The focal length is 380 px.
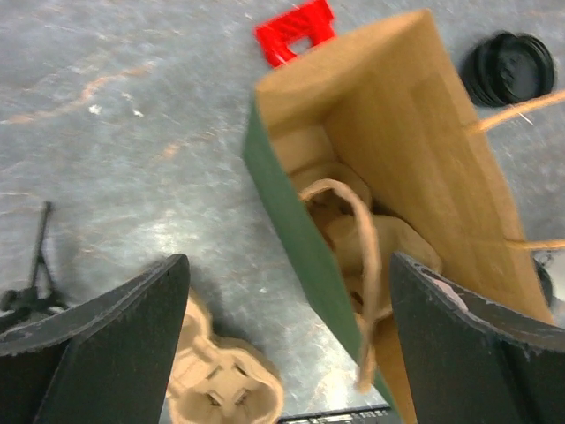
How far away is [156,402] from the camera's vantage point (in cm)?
11.3

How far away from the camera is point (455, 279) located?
0.313 meters

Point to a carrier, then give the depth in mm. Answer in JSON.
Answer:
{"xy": [351, 240], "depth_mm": 378}

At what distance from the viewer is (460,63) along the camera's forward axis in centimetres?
50.5

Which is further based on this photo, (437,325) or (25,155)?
(25,155)

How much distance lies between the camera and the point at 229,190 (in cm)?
46.4

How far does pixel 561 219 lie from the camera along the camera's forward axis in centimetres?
52.8

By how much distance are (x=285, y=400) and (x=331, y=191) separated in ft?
0.872

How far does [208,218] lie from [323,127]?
17.9 centimetres

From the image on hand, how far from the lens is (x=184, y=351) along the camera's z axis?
0.385 m

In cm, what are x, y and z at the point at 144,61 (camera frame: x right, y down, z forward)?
(-16.2, -17.7, 45.1)

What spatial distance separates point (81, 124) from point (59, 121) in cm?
2.4

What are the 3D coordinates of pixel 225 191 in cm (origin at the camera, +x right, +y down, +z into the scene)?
(-6.9, -2.5, 46.3)

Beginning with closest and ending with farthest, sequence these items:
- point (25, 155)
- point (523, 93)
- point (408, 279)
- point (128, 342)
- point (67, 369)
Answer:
point (67, 369) → point (128, 342) → point (408, 279) → point (25, 155) → point (523, 93)

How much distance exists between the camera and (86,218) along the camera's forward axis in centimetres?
44.1

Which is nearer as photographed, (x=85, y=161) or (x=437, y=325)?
(x=437, y=325)

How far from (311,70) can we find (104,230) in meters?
0.330

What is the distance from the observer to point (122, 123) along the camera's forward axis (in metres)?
0.447
